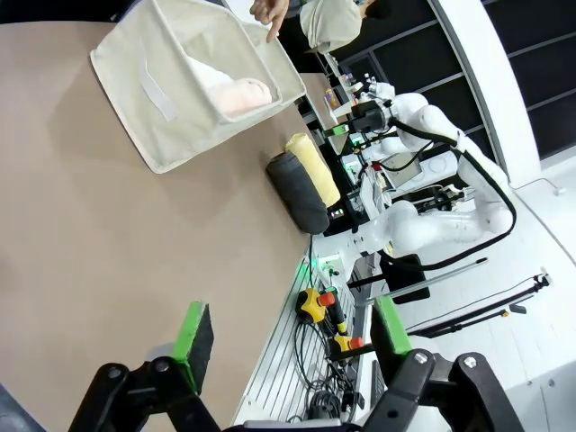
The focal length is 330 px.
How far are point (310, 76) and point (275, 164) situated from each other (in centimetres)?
180.4

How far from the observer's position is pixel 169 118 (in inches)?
14.82

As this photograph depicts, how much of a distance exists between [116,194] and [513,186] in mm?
4786

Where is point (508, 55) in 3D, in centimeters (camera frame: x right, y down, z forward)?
(289.5, -217.2, 318.6)

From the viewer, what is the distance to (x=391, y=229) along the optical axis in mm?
1054

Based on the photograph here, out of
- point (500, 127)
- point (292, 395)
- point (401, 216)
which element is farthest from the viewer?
point (500, 127)

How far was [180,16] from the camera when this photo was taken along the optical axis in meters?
0.443

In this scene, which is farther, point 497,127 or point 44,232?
point 497,127

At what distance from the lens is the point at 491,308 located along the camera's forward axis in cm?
69.3

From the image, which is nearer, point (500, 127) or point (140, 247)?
point (140, 247)

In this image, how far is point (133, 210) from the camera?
368 mm

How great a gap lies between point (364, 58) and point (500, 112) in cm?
201.4

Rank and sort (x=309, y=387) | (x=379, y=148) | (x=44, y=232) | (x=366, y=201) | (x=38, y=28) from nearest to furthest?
(x=44, y=232), (x=38, y=28), (x=309, y=387), (x=379, y=148), (x=366, y=201)

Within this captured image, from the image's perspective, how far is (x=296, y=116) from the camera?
1.113 m

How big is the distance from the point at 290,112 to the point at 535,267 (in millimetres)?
2809

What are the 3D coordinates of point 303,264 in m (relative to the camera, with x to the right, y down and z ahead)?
(0.052, 0.141, 1.069)

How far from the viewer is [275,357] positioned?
28.86 inches

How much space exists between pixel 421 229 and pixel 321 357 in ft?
1.678

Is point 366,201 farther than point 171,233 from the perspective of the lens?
Yes

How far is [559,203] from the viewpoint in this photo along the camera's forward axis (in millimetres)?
2836

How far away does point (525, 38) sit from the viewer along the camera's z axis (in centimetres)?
299.4

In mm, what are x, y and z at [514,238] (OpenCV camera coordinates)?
(2437, 190, 2930)

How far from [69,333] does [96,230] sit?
0.381 feet
